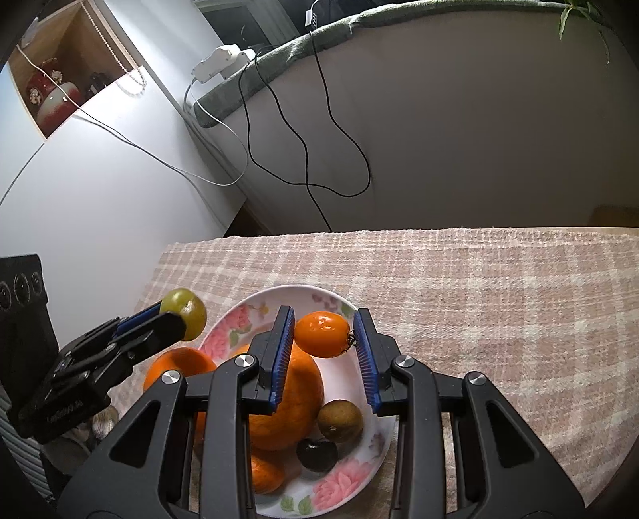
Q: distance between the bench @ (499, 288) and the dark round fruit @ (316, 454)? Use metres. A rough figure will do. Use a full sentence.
Taking depth into account, the bench @ (499, 288) and the dark round fruit @ (316, 454) are 0.17 m apart.
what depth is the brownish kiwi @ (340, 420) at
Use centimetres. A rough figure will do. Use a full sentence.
From the viewpoint of this photo, the brownish kiwi @ (340, 420) is 11 cm away.
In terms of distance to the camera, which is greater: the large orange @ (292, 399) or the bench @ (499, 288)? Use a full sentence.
Ranking the large orange @ (292, 399) and the bench @ (499, 288) by depth, the farther comes out as the bench.
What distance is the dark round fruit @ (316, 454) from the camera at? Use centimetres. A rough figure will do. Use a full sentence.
The camera is separated from the dark round fruit @ (316, 454) by 11 cm.
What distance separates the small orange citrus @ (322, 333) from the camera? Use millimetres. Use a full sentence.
The distance between the lens and the small orange citrus @ (322, 333) is 114 mm.
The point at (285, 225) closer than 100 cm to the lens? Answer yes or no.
yes
